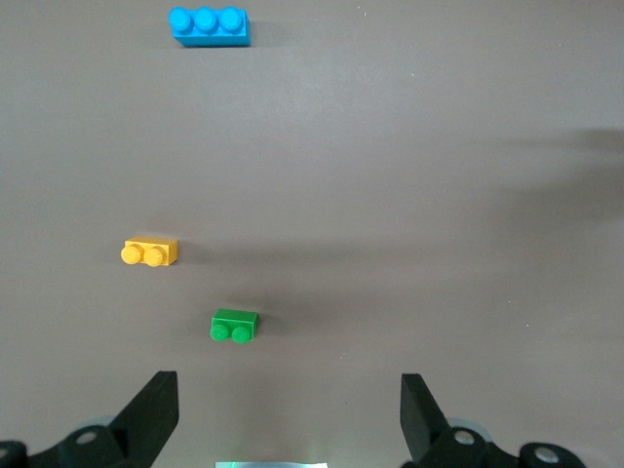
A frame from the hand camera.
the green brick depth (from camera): 563 mm.
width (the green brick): 69 mm.
